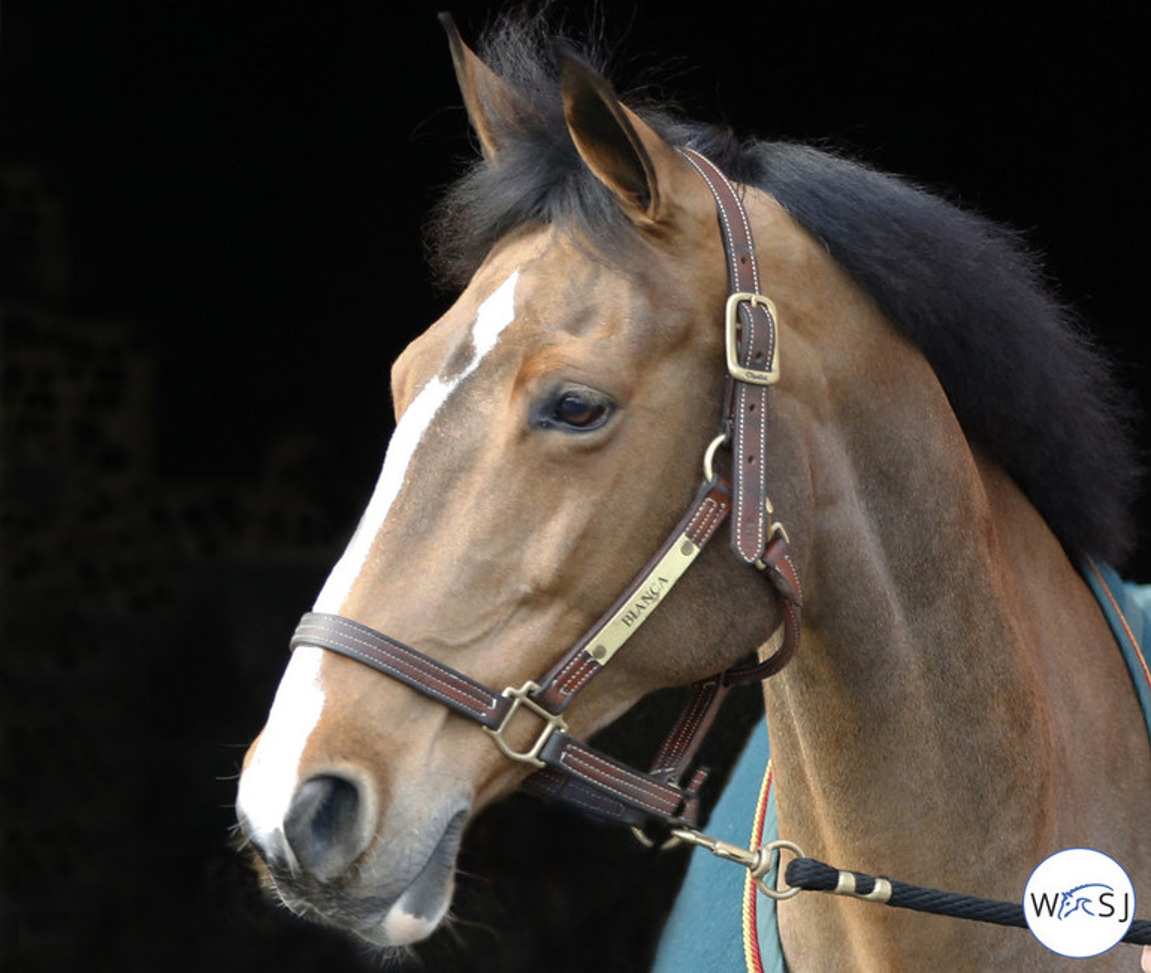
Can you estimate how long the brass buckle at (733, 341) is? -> 0.06 m
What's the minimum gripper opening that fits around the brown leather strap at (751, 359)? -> 0.03 m
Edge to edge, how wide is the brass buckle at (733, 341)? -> 0.04 m
